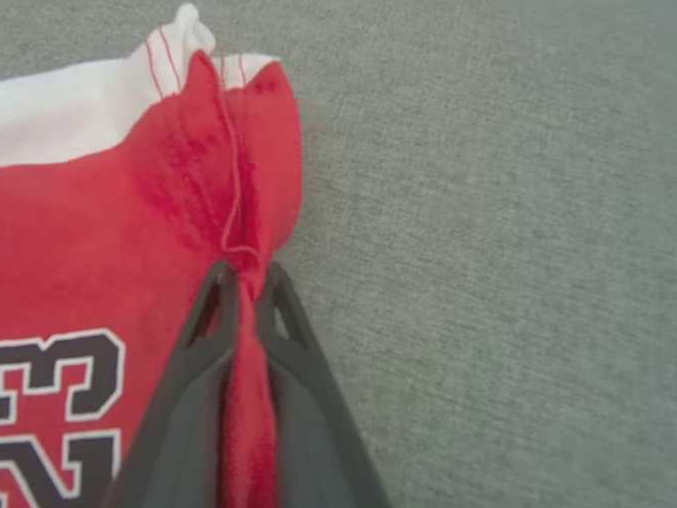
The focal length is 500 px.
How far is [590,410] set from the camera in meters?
0.131

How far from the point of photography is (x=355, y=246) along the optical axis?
136mm

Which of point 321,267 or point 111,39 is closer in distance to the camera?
point 321,267

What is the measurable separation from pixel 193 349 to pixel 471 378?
0.076 meters

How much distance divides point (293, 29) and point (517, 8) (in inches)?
3.33

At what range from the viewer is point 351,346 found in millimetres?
125

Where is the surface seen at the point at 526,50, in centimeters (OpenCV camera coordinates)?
(6.3, -7.0, 18.3)

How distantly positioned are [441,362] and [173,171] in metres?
0.078

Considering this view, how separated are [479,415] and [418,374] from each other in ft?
0.051

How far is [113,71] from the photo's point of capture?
12.2 centimetres

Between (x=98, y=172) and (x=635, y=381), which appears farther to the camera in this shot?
(x=635, y=381)

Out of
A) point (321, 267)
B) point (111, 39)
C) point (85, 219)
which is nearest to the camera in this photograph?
point (85, 219)

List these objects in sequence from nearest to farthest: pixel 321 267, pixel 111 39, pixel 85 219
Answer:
pixel 85 219
pixel 321 267
pixel 111 39

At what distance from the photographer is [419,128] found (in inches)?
6.24

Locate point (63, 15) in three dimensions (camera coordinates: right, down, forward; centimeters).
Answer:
(-9.5, -8.4, 15.5)

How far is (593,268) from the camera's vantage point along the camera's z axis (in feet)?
0.482

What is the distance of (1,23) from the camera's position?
149mm

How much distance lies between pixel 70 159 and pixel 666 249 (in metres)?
0.161

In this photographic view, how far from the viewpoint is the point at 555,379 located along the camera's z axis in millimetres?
132

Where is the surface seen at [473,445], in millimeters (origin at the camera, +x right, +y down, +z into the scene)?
(29, 43, 122)

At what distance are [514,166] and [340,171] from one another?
0.168 feet

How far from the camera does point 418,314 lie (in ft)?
0.433

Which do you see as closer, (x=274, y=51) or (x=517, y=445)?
(x=517, y=445)
